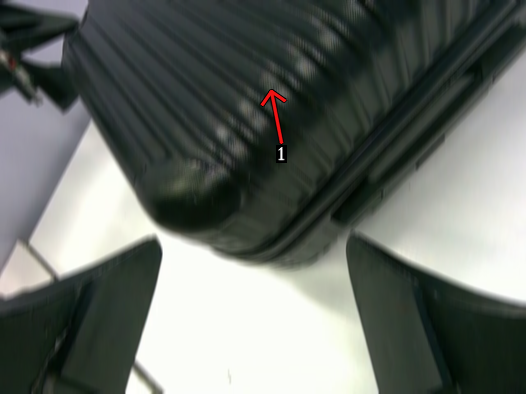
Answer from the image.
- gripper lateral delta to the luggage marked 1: Right: 0.8cm
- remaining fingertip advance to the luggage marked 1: 7.9cm
